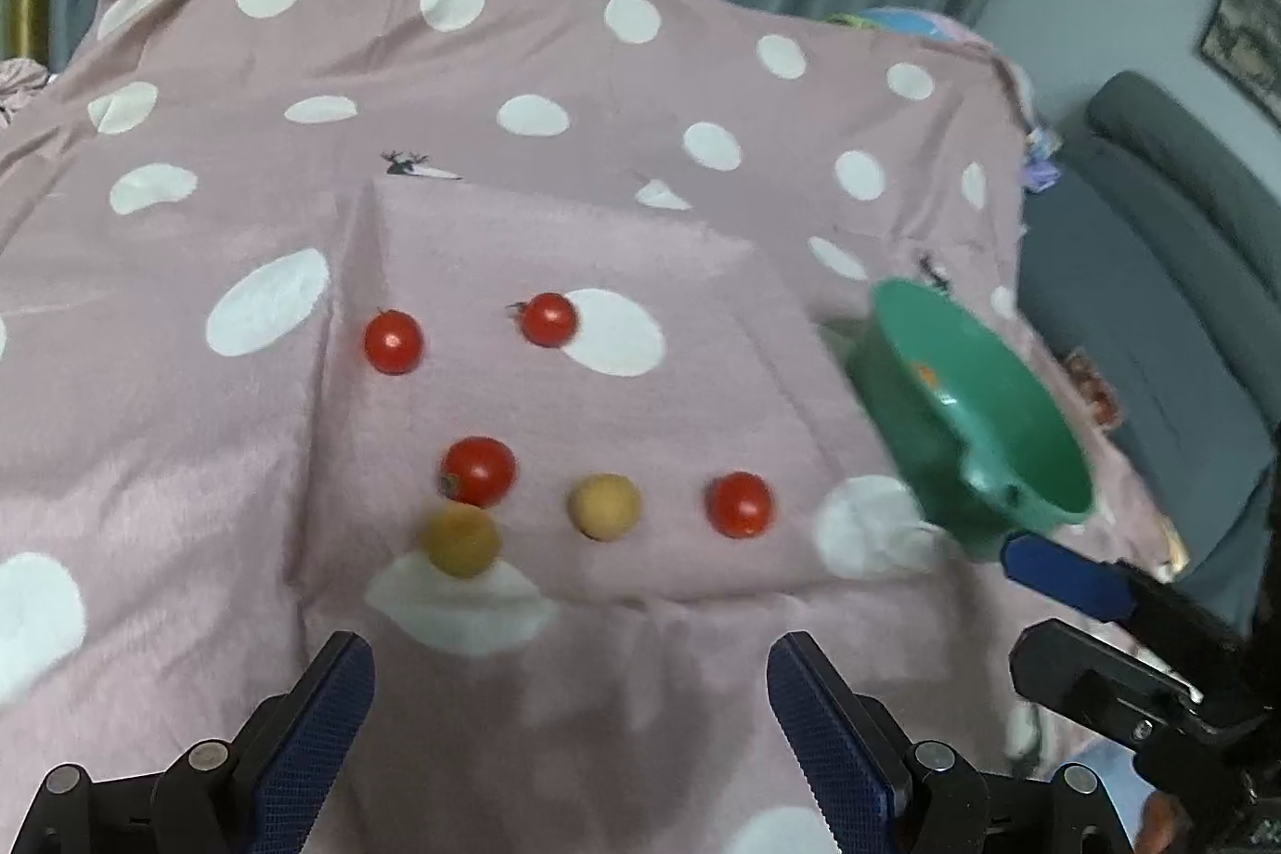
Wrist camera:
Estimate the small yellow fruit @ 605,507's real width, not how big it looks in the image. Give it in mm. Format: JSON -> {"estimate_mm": 29}
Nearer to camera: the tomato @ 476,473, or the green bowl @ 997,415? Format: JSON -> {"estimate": "tomato"}
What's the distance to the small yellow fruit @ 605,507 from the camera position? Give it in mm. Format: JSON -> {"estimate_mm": 218}
